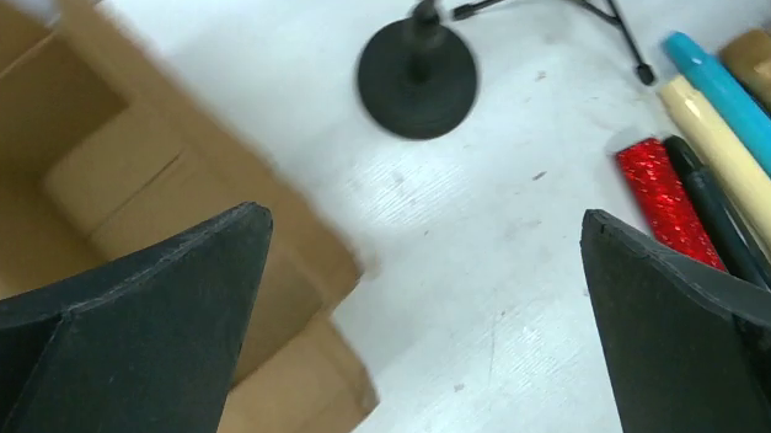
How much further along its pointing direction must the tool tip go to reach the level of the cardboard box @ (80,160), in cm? 19.3 cm
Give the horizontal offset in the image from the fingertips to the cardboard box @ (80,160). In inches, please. left: 11.8 in
